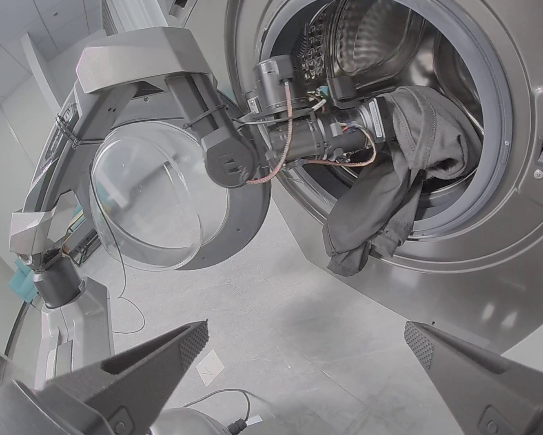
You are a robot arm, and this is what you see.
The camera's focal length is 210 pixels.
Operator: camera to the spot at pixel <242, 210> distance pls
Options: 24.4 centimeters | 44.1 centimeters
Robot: 44.1 centimeters
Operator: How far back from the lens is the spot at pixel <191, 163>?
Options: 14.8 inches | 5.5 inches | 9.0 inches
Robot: 14.8 inches
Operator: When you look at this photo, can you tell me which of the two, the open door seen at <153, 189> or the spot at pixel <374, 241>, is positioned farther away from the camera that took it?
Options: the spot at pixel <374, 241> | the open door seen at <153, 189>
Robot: the open door seen at <153, 189>
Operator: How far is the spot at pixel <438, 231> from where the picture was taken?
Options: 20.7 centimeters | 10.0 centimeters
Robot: 20.7 centimeters
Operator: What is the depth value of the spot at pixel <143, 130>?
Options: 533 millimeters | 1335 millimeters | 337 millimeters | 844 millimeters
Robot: 337 millimeters
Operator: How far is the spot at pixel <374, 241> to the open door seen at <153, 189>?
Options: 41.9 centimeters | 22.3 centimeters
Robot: 41.9 centimeters
